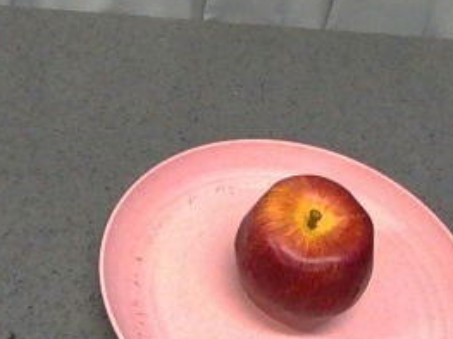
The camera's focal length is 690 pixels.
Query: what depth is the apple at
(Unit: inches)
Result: 14.6 in.
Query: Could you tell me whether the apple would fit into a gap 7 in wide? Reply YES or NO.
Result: YES.
